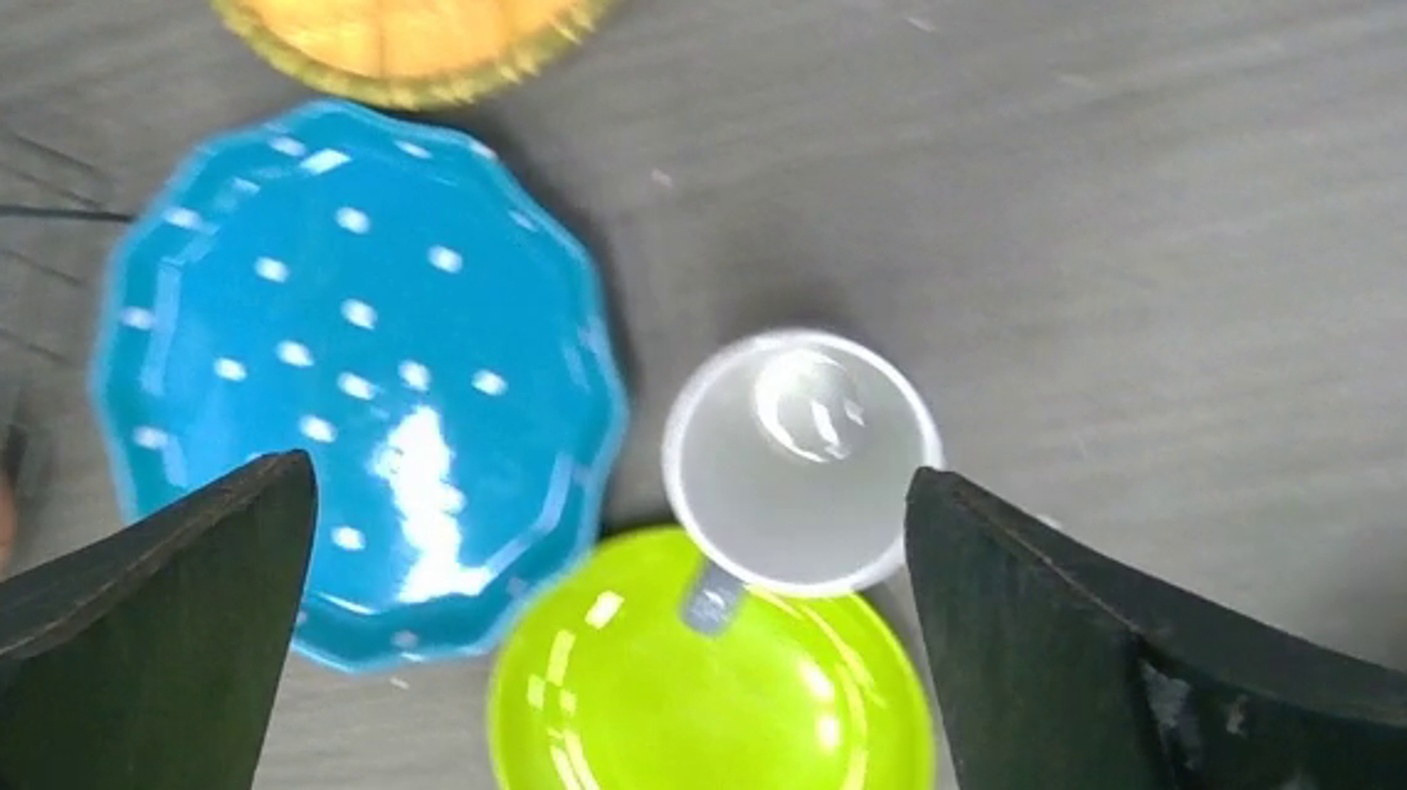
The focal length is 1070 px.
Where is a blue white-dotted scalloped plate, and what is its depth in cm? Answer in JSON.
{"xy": [351, 304], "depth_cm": 37.9}
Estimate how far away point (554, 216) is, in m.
0.367
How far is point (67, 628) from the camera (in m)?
0.088
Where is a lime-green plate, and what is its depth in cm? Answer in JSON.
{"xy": [714, 761], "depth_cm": 37.4}
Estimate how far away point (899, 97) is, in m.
0.339
